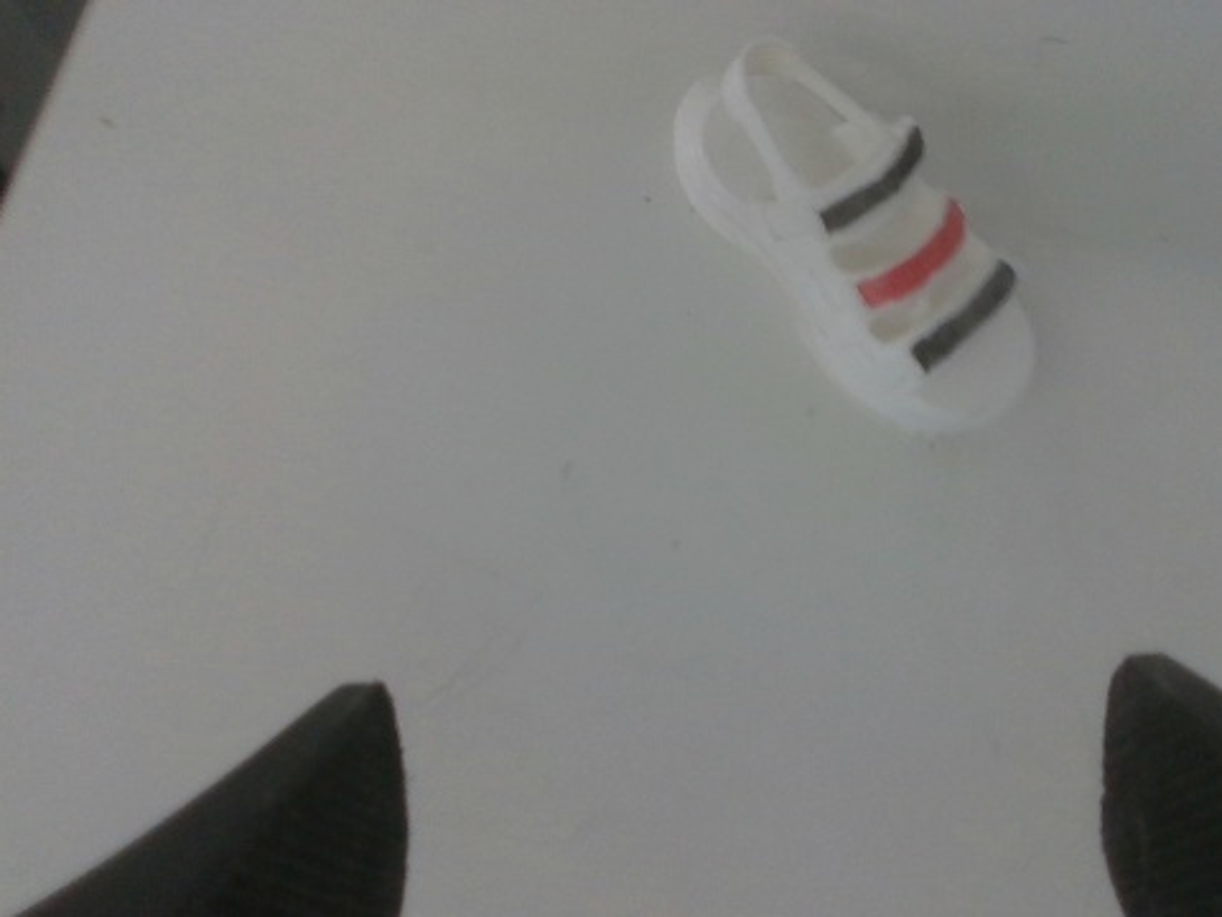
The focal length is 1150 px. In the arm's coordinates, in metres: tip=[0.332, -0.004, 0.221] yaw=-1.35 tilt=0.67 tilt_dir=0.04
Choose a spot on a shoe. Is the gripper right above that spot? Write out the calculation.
Shoe: at (861, 235)
Where the gripper would land: (661, 771)
Gap right in the image ≈ 0.055 m
Gap up in the image ≈ 0.137 m
Image right, in the arm's axes = (cos(yaw), sin(yaw)) = (cos(-1.35), sin(-1.35)) = (0.219, -0.976)
Image up, in the arm's axes = (-sin(yaw), cos(yaw)) = (0.976, 0.219)
Move = gap right × image right + gap up × image up = 0.055 × (0.219, -0.976) + 0.137 × (0.976, 0.219) = (0.146, -0.024) m
Goal = tip + move = (0.332, -0.004) + (0.146, -0.024) = (0.478, -0.028) m
Length of the move = √(0.146² + (-0.024)²) = 0.148 m
Lined up (within 0.02 m)? 0.148 ≥ 0.02, so no
